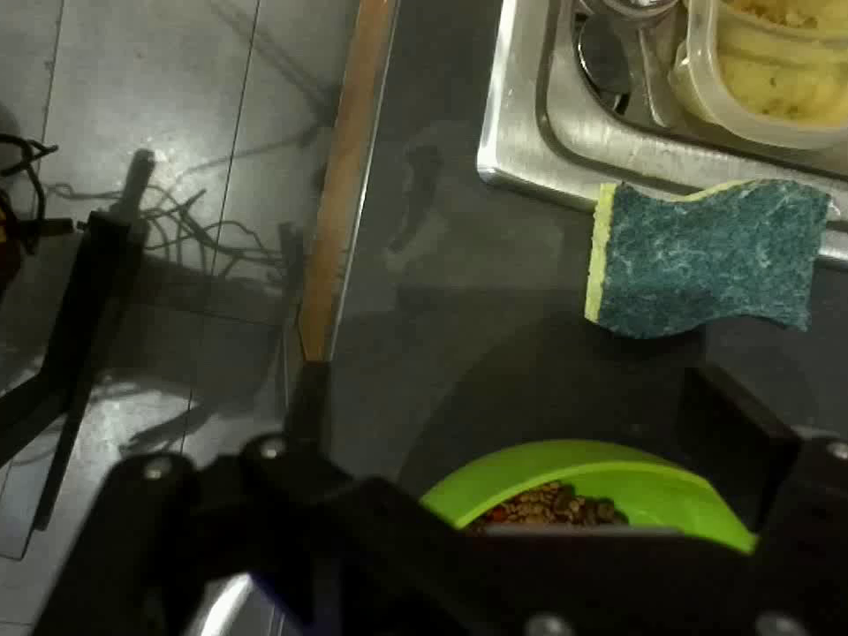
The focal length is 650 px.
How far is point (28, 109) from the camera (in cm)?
103.7
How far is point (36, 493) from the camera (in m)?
1.059
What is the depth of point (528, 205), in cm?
30.7
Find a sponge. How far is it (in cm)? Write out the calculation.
Pixel: (706, 256)
Opposite edges: (589, 262), (817, 256)
Size in the image = √((817 - 589)² + (262 - 256)²) = 228 px
Real size ≈ 11.1 cm
Distance from the camera = focal length · real size / size in the image = 650 · 11.1 / 228 = 31.6 cm
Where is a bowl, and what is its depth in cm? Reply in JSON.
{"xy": [547, 461], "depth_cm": 24.5}
